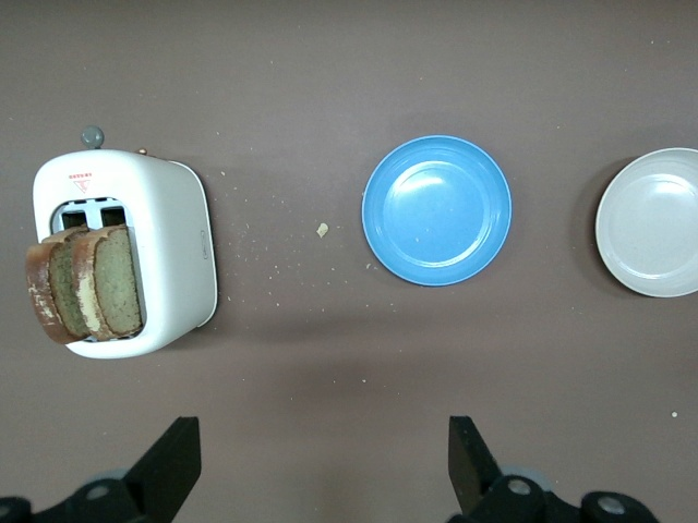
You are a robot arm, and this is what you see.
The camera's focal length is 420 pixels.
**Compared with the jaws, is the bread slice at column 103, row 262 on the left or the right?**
Looks like left.

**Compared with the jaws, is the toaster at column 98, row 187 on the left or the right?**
Looks like left.

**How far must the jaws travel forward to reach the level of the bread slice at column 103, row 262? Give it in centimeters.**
About 22.7 centimeters.

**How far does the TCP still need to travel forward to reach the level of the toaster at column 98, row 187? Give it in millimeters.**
The toaster at column 98, row 187 is 277 millimeters ahead.

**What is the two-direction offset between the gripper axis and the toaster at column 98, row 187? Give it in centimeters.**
You'd move 25.1 centimeters to the left and 11.9 centimeters up.

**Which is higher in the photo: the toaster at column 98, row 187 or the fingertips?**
In the photo, the toaster at column 98, row 187 appears higher than the fingertips.

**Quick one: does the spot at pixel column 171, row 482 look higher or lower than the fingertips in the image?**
In the image, the spot at pixel column 171, row 482 appears lower than the fingertips.

